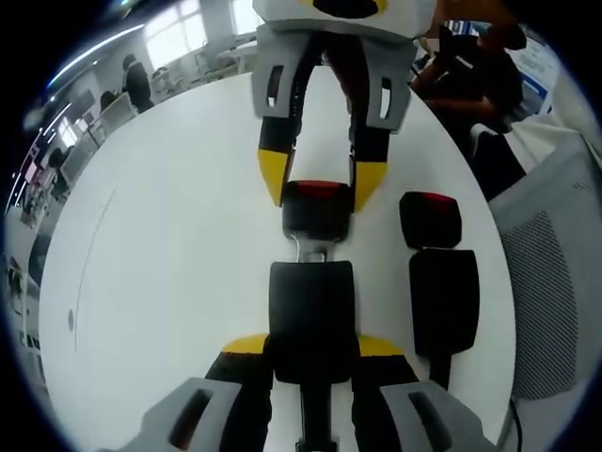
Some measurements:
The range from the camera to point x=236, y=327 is 126 millimetres.
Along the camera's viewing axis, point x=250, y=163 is 198 millimetres out.
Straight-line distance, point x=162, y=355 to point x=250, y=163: 206 millimetres.
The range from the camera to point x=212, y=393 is 47 millimetres.
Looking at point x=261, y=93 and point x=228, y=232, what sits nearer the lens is point x=261, y=93.
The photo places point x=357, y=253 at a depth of 148 millimetres.
